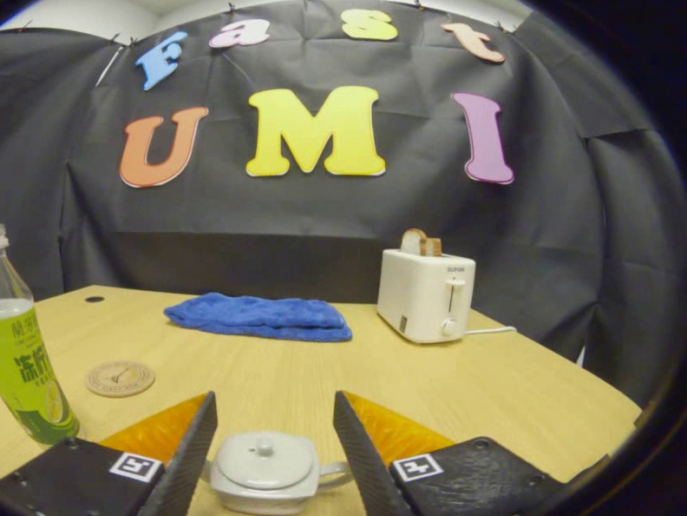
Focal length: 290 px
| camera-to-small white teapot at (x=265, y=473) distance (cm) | 9 |
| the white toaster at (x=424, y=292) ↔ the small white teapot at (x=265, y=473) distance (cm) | 40 |
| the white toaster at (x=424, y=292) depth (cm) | 45 |
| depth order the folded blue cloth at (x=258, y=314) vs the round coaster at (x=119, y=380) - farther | folded blue cloth |
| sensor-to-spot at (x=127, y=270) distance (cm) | 65 |
